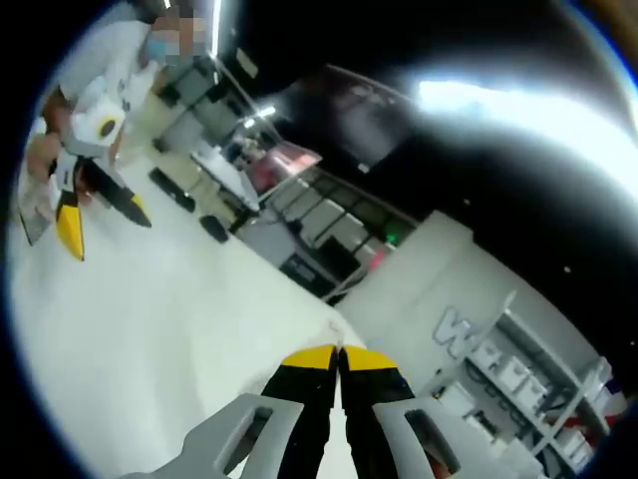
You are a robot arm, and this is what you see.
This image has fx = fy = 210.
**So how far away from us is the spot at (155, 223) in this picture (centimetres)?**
30cm or so.

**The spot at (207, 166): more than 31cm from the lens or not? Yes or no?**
Yes.

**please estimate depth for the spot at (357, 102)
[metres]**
That's 0.62m.

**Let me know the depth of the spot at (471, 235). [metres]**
I'd estimate 2.63m.

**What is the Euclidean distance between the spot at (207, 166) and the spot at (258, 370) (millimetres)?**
roughly 493mm

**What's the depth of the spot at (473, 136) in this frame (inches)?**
About 67in.

